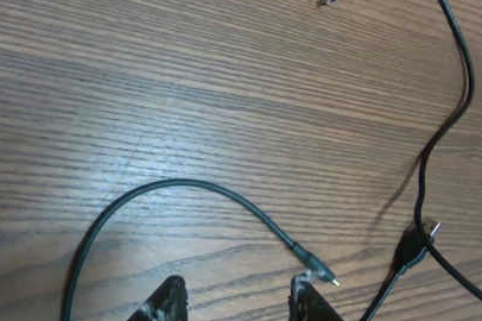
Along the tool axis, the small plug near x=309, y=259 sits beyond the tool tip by 12.7 cm.
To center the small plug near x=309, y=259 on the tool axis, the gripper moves 4.4 cm to the right and 9.6 cm down.
